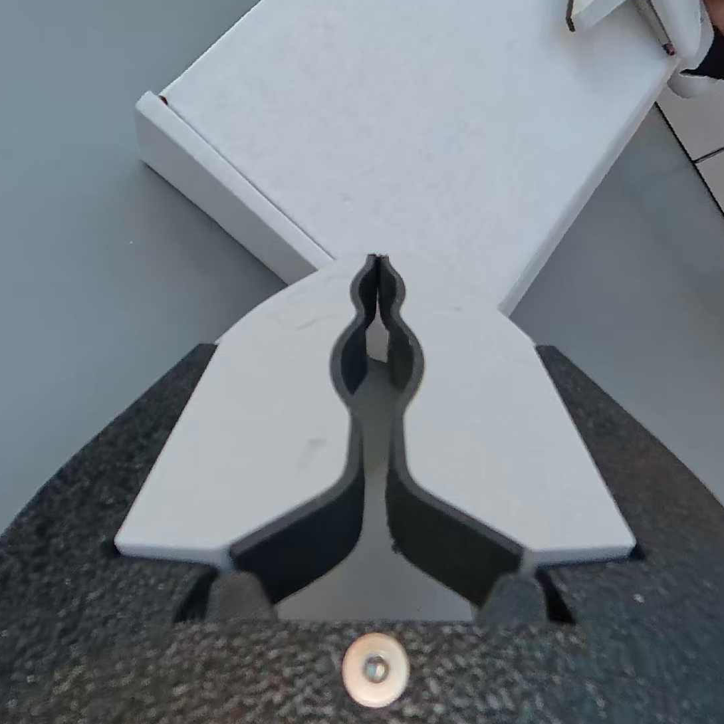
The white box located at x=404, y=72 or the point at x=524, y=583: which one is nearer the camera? the point at x=524, y=583
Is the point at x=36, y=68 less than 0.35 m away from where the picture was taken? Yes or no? yes
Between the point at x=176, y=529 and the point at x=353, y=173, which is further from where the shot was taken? the point at x=353, y=173
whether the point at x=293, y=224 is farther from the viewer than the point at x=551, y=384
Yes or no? yes
